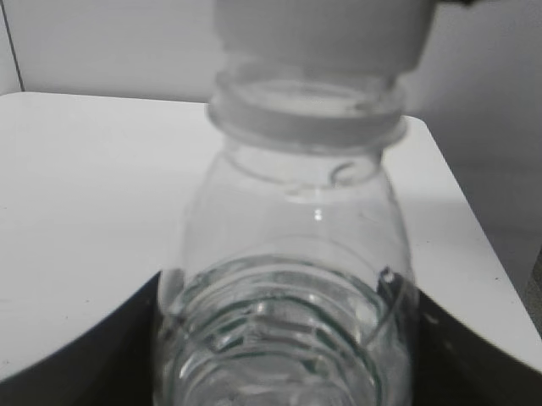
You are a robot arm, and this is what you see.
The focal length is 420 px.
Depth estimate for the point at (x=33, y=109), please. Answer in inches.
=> About 22.2 inches.
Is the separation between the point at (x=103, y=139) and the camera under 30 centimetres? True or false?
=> false
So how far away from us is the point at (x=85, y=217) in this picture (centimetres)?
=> Roughly 31.9 centimetres.
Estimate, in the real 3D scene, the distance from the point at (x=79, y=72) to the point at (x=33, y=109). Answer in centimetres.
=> The distance is about 9.0 centimetres.
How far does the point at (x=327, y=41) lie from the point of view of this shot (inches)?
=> Maybe 20.8 inches.
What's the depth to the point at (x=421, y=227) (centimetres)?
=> It's 31.4 centimetres away.
